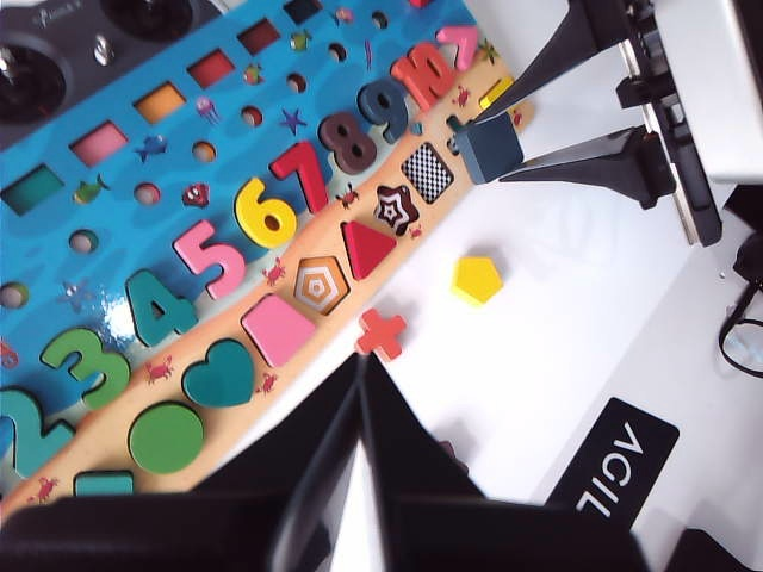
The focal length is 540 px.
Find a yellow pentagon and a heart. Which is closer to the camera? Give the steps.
Yellow pentagon: at (478, 283), depth ≈ 35.8 cm
Heart: at (221, 380), depth ≈ 28.4 cm
Compare the depths: 28.4 < 35.8
Closer: heart
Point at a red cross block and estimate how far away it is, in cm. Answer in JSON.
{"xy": [379, 339], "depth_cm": 32.6}
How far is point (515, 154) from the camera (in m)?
0.31
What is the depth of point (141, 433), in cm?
26.4
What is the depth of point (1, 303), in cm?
24.4
